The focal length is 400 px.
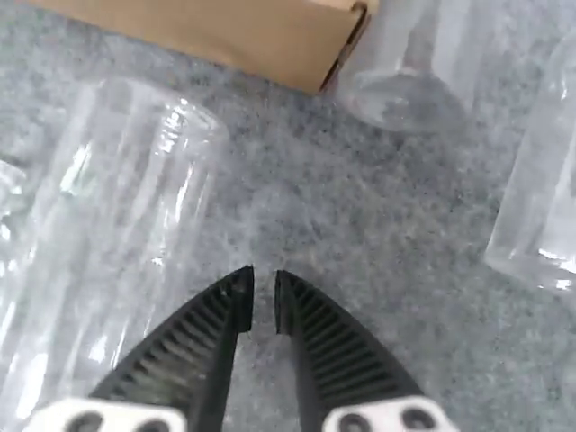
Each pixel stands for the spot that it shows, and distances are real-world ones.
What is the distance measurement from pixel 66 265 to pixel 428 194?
132 mm

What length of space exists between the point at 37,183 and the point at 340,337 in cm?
11.4

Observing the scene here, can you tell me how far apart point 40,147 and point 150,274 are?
2.29 inches

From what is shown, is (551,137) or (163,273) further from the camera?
(551,137)

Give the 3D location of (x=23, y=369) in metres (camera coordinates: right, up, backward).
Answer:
(-0.089, -0.050, -0.132)

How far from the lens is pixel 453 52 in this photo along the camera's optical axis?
16.3 centimetres

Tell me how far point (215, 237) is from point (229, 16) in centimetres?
7.1

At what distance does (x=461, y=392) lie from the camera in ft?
0.49

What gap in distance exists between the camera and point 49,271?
0.14m

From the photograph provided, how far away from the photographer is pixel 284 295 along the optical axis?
0.12 m

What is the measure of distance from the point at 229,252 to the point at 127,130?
0.187 feet

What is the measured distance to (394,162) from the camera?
0.16 metres

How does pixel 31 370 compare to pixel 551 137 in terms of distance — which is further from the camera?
pixel 551 137

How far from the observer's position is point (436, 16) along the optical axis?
0.535 ft

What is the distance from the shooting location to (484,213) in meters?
0.16

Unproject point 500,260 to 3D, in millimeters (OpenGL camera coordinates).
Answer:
(79, -17, -157)

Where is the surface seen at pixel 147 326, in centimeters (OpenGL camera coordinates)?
(-5.1, -3.7, -13.9)

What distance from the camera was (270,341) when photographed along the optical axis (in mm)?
143

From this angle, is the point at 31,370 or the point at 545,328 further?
the point at 545,328

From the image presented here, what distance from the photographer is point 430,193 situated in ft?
0.51

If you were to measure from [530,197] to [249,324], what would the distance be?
0.12 m
